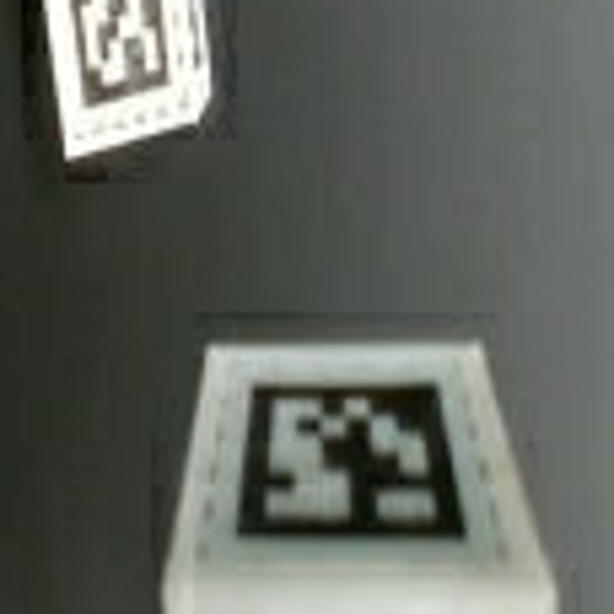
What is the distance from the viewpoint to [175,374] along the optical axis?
0.230 m

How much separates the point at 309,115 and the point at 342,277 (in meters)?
0.026

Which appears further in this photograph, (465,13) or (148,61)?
(465,13)

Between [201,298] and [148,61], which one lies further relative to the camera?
[201,298]

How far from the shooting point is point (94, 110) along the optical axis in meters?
0.190

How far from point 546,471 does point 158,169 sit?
0.115m

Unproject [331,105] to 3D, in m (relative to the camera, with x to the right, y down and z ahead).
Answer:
(0.006, -0.030, 0.222)

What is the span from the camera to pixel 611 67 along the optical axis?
8.75 inches

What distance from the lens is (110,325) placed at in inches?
8.95

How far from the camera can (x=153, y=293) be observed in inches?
8.92

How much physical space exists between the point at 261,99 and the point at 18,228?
0.220ft

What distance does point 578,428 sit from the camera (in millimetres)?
234

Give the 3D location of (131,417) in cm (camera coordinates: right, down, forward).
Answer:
(-4.8, 1.7, 23.1)

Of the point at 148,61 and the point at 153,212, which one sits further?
the point at 153,212

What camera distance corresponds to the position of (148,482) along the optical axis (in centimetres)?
23.3

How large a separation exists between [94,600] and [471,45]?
0.437 ft

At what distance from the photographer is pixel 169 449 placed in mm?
232

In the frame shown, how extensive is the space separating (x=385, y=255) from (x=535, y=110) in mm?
44

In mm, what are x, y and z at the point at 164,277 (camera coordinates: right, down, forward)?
(-38, -4, 226)

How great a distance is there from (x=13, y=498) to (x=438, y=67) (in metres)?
0.132

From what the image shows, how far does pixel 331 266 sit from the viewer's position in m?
0.227
